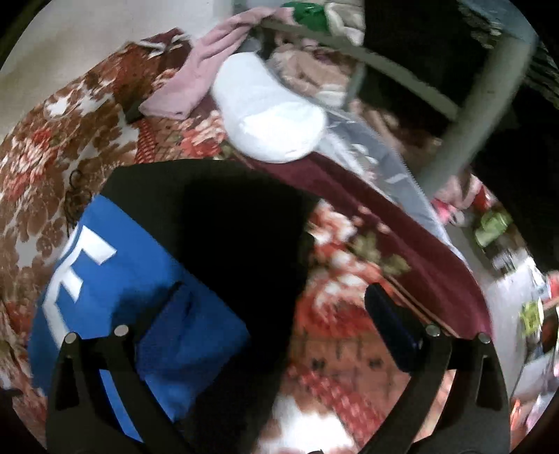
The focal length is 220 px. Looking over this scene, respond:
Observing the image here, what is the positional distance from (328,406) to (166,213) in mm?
222

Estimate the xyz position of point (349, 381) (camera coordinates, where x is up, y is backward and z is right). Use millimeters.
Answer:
(-147, -158, 66)

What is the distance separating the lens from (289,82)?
38.2 centimetres

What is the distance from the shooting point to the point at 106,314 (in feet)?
0.313

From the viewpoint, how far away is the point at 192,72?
0.426 m

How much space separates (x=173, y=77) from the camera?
43.2cm

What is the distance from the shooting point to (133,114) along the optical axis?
1.310 feet

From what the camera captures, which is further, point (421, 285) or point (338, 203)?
point (338, 203)

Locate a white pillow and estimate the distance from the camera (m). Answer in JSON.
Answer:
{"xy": [269, 118], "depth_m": 0.287}

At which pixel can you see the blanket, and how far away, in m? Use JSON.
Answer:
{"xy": [348, 349], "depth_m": 0.177}

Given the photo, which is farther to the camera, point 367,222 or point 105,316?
point 367,222

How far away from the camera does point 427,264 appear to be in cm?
20.2

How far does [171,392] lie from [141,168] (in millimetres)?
199

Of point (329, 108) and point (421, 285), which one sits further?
point (329, 108)

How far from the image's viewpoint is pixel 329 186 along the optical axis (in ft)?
0.901

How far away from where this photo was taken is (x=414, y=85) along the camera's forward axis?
0.218 m

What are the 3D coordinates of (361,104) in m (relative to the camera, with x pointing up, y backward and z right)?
(0.231, -0.340, 0.155)

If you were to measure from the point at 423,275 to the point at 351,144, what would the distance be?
245 mm

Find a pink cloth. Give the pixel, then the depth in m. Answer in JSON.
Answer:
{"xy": [206, 72], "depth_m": 0.414}

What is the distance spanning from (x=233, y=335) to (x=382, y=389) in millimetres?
160
